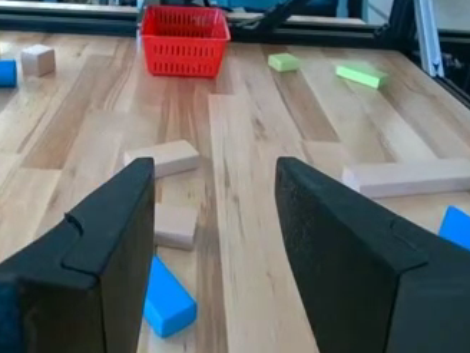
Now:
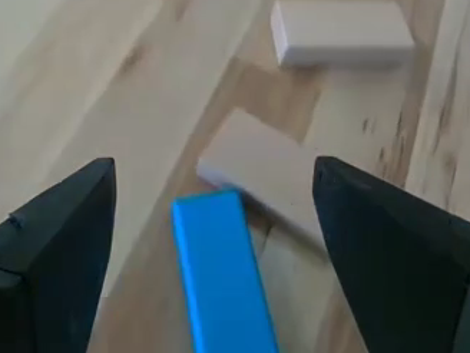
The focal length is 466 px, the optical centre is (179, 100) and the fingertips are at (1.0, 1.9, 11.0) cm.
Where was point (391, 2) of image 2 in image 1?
[184, 140]
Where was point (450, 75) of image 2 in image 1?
[223, 166]
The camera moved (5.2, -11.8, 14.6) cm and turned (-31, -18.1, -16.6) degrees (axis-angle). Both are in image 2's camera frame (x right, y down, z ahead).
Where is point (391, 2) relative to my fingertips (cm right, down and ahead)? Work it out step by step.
In image 1: (184, 140)
Lens distortion: small
Corrected for the turn = (184, 140) rotated by (31, 18.1, 16.6) degrees = (375, -108)
Disparity in y = -108 − 2 = -110 px
Pixels from centre = -108 − 100 = -208 px
Depth = (focal length × move down − pixels from centre × move ahead) / disparity = (466 × (-11.8) − (-208) × 14.6) / (-110) = (-5498.8 − (-3036.8)) / (-110) = -2462 / (-110) = 22.4 cm
Right of the camera = (x − centre x) × depth / focal length = (391 − 179) × 22.4 / 466 = 10.2 cm
Down from the camera = (y − centre y) × depth / focal length = (2 − 100) × 22.4 / 466 = -4.7 cm
From the fingertips = (right, down, depth) − fingertips = (10.2, -4.7, 22.4) − (1.0, 1.9, 11.0) = (9.2, -6.6, 11.4) cm
If I closed now, would that point be between the fingertips? no
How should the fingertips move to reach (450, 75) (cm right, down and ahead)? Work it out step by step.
In image 1: (223, 166)
Lens distortion: small
Corrected for the turn = (223, 166) rotated by (31, 18.1, 16.6) degrees = (408, -64)
Disparity in y = -64 − 75 = -139 px
Pixels from centre = -64 − 100 = -164 px
Depth = (focal length × move down − pixels from centre × move ahead) / disparity = (466 × (-11.8) − (-164) × 14.6) / (-139) = (-5498.8 − (-2394.4)) / (-139) = -3104.4 / (-139) = 22.3 cm
Right of the camera ≈ 13.1 cm
Down from the camera ≈ -1.2 cm
From the fingertips = (right, down, depth) − fingertips = (13.1, -1.2, 22.3) − (1.0, 1.9, 11.0) = (12.1, -3.1, 11.3) cm
If I closed now, would that point be between the fingertips? no
